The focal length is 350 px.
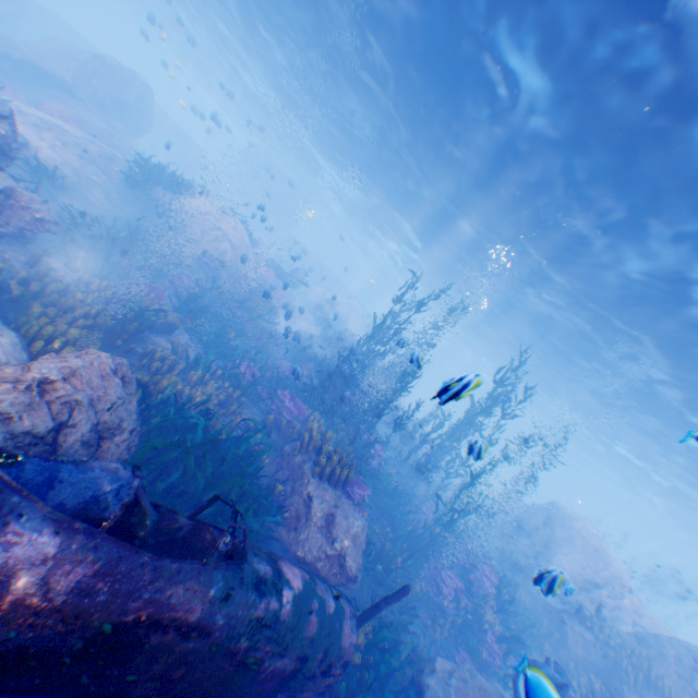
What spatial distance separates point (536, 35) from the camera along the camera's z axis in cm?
898

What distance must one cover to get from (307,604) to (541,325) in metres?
23.4

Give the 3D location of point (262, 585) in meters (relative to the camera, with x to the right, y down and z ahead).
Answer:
(-0.98, 2.68, 3.96)

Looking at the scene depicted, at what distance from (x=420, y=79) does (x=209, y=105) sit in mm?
58522

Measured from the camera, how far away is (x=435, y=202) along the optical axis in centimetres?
2098

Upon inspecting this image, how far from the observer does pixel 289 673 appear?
4.31 metres

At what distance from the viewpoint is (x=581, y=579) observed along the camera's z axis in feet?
63.6

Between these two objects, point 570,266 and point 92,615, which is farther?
point 570,266

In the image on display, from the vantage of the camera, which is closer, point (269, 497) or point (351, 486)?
point (269, 497)

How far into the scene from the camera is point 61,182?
11844 mm

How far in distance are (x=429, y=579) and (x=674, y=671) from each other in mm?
8987

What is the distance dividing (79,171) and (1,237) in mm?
6762

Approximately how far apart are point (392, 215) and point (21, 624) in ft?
100

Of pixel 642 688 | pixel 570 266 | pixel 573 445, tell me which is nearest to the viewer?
pixel 642 688

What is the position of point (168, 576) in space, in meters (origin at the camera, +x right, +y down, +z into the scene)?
(-1.58, 1.99, 3.05)

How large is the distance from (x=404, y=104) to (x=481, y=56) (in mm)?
5635

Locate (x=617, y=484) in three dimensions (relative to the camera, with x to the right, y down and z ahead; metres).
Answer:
(33.44, 16.89, 43.41)

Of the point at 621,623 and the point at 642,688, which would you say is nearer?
the point at 642,688

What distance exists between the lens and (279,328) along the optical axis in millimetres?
23031

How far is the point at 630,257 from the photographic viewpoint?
1242 cm

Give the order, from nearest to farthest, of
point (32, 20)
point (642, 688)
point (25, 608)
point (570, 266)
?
1. point (25, 608)
2. point (642, 688)
3. point (570, 266)
4. point (32, 20)

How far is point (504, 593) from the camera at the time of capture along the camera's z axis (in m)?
12.6

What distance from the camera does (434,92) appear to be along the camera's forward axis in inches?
534
